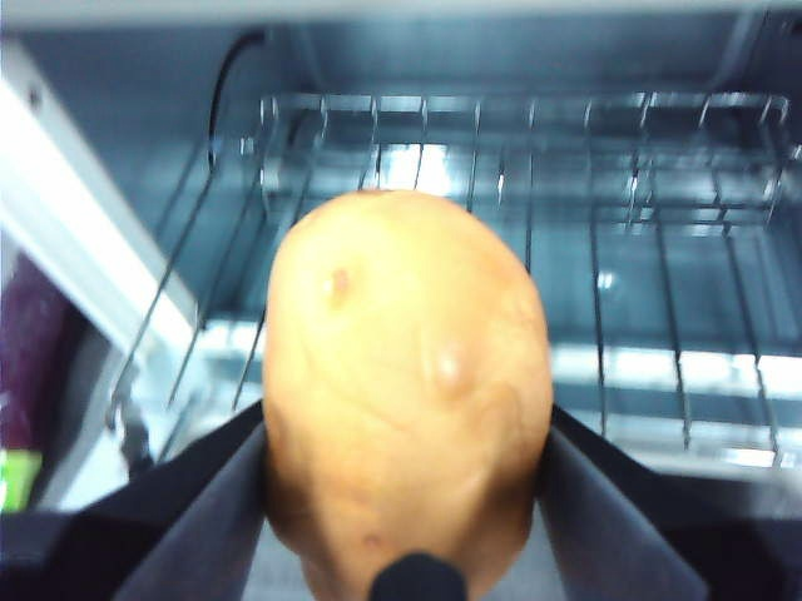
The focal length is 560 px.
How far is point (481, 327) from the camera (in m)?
0.092
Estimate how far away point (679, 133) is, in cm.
30.7
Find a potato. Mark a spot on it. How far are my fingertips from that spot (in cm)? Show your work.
Where the fingertips would meet: pixel (410, 407), depth ≈ 13.4 cm
Potato: pixel (407, 377), depth ≈ 8.6 cm
Ahead = object depth − fingertip depth = 8.6 − 13.4 = -4.8 cm
Right of the fingertips ≈ 0.0 cm
Down from the fingertips ≈ -1.4 cm
Distance = √(ahead² + right² + down²) = √((-4.8)² + 0.0² + (-1.4)²) = 5.0 cm
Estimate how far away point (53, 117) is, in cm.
16.3
